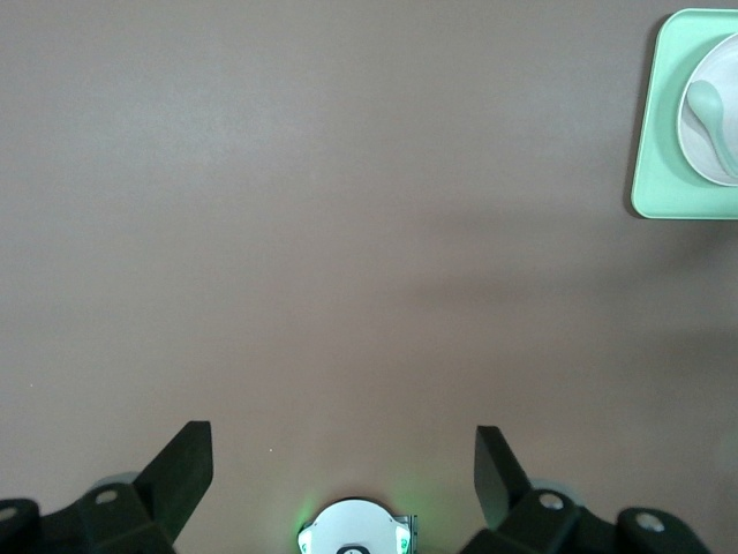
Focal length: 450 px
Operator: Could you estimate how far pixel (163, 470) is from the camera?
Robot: 0.117 meters.
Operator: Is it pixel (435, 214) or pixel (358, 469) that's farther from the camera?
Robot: Pixel (358, 469).
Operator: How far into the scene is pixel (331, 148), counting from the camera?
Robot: 0.601 meters.
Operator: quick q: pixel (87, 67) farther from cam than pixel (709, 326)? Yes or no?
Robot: No.
